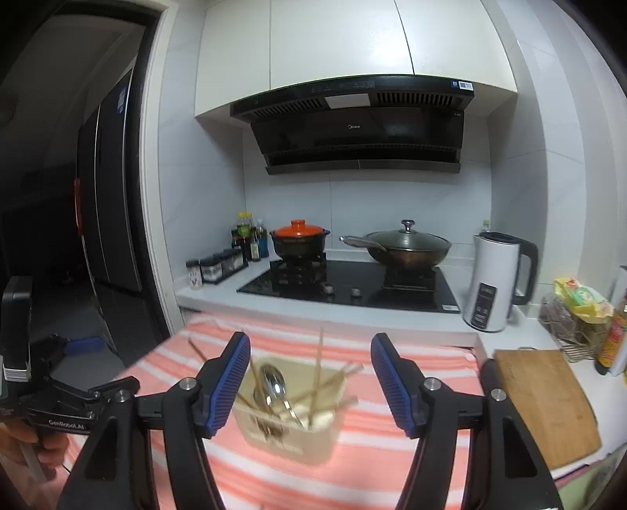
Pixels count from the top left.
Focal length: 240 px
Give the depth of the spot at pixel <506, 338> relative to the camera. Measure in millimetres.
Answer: About 445 millimetres
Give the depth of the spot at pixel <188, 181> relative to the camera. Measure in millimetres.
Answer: About 857 millimetres
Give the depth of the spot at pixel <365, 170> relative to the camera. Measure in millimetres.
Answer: About 1020 millimetres
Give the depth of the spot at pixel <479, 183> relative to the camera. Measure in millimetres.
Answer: About 841 millimetres
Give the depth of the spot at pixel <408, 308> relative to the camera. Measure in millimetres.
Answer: About 658 millimetres
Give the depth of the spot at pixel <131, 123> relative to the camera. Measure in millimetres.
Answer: About 591 millimetres
